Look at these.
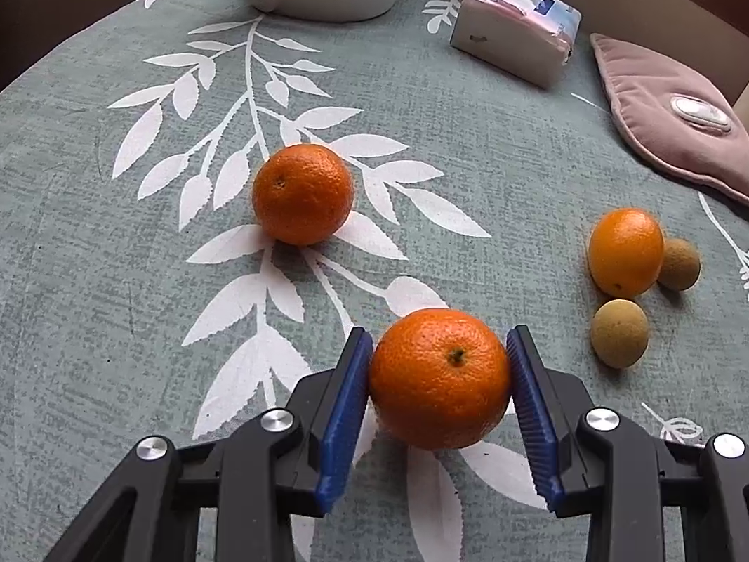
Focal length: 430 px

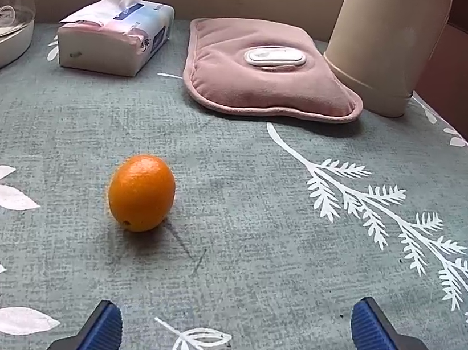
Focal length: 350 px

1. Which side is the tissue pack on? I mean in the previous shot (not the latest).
Right.
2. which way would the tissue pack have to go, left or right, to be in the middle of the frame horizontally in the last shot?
Right.
